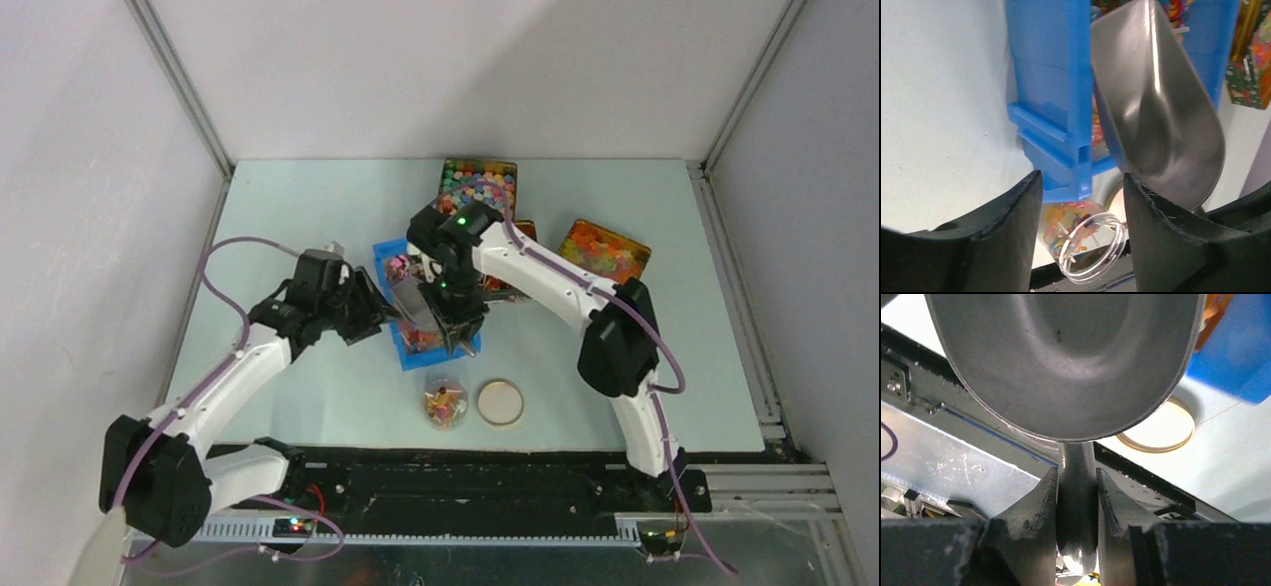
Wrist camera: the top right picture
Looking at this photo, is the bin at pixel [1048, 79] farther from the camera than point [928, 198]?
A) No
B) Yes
A
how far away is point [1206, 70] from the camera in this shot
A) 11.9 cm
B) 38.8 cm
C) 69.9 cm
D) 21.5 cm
D
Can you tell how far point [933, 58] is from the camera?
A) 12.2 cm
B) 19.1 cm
B
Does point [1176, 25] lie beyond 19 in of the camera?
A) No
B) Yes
A
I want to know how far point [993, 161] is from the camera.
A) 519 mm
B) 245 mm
B
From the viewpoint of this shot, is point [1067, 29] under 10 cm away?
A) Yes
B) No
B
